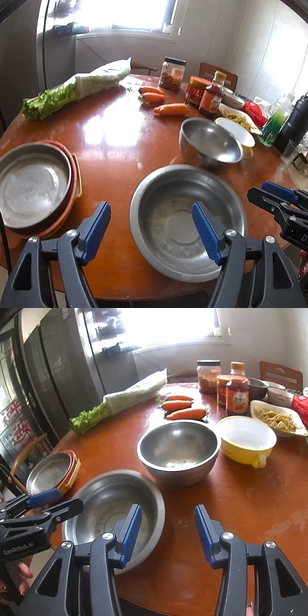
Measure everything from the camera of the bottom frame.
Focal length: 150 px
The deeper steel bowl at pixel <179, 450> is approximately 10.6 centimetres in width.
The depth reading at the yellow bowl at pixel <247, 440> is 26.0 centimetres.
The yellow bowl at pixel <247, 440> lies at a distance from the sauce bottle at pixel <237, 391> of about 13.5 centimetres.
